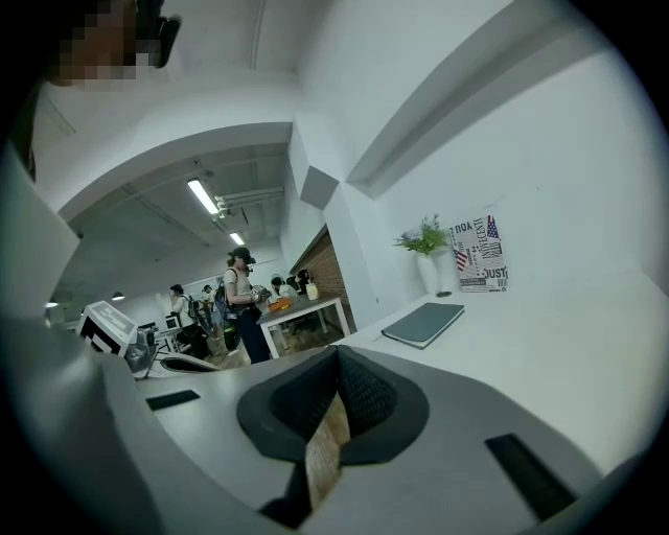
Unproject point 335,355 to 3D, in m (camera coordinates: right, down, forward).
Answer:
(-0.002, 0.061, 0.101)

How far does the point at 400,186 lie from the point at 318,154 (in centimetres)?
55.3

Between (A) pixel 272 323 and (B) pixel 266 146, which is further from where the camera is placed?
(B) pixel 266 146

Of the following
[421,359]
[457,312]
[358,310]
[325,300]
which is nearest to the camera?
[421,359]

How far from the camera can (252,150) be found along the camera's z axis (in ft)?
6.514

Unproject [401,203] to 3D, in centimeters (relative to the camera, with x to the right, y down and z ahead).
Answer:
(33.6, -34.0, 75.6)

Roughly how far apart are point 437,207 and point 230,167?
3.157 metres

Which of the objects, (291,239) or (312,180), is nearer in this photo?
(312,180)

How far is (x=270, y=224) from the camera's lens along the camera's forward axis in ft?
15.413

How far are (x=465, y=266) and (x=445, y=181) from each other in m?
0.348

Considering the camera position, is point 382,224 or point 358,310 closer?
point 382,224

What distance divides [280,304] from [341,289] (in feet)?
2.381

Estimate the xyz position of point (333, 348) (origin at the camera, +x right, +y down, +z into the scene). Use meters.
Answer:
(-0.003, 0.057, 0.104)

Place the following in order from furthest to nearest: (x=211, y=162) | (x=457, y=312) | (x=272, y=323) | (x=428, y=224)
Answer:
(x=211, y=162)
(x=272, y=323)
(x=428, y=224)
(x=457, y=312)

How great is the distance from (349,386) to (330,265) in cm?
193.1

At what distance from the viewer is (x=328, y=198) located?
1.074 metres

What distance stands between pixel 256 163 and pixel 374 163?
2532mm

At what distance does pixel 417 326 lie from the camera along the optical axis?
0.392m

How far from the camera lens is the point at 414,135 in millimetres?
548

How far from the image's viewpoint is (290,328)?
10.621ft

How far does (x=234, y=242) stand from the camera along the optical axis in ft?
14.552

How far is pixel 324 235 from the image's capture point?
75.95 inches

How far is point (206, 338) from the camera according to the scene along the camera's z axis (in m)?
2.733
